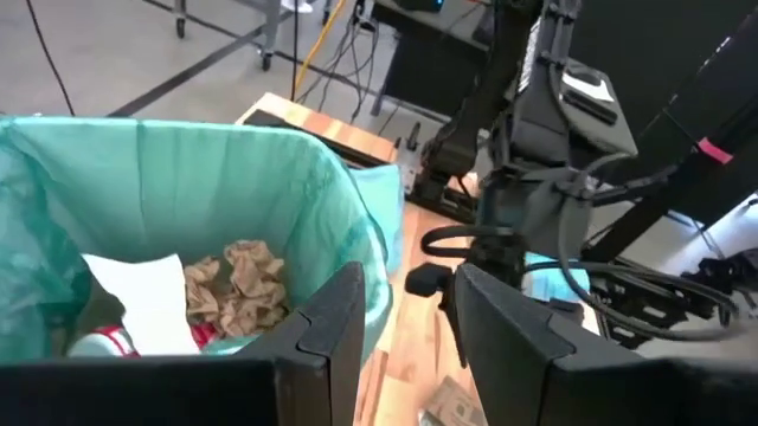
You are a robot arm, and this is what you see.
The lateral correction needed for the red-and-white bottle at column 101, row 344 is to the left.
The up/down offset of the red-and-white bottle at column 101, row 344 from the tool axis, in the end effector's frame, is 0.103 metres down.
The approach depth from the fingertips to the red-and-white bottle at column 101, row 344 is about 0.103 metres.
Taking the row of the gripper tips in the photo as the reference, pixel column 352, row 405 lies below it.
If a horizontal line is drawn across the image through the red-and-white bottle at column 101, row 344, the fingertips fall above it.
